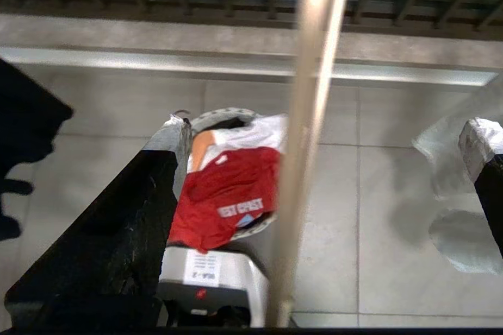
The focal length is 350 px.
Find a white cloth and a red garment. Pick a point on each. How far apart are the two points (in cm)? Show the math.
White cloth: pixel (262, 133), depth ≈ 96.8 cm
Red garment: pixel (228, 191), depth ≈ 92.0 cm
Difference in the image plane ≈ 17.5 cm
Depth difference = 96.8 - 92.0 = 4.8 cm
Total distance = √(difference in the image plane² + depth difference²) = √(17.5² + 4.8²) = 18.1 cm
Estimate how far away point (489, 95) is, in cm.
63.6
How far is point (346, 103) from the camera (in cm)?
132.5
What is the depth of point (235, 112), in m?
0.998
